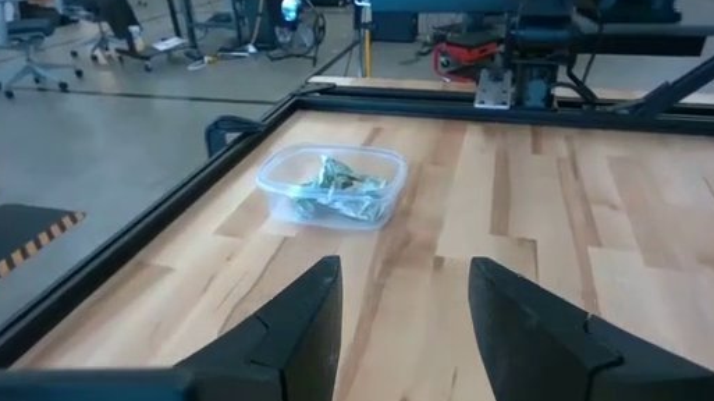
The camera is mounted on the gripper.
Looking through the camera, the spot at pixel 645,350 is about 6.2 centimeters away.
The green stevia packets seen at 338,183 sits 44.2 centimeters from the camera.
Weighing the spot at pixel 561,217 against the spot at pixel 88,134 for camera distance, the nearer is the spot at pixel 561,217.
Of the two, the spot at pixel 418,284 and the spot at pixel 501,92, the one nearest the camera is the spot at pixel 418,284.
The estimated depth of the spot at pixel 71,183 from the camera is 236.2 centimeters.
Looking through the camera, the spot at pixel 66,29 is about 438.2 centimeters away.
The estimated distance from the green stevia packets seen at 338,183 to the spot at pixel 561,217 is 22.1 centimeters.
